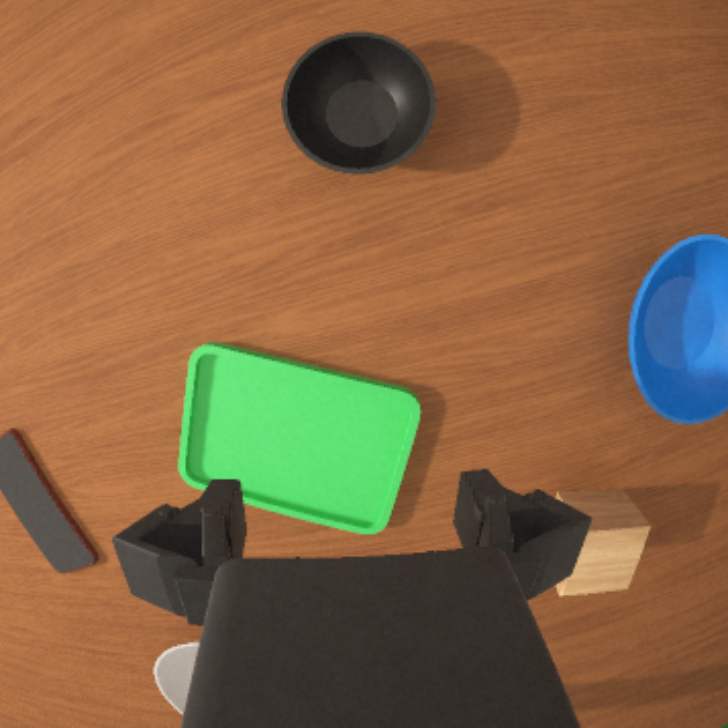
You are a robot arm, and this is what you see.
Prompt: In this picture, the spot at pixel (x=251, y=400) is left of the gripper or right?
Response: Hmm, left.

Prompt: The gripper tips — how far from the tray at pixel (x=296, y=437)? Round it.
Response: 15 centimeters.

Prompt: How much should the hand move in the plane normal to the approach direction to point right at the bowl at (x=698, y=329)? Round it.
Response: Correction is 24 centimeters right and 4 centimeters up.

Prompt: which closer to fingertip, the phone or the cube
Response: That's the cube.

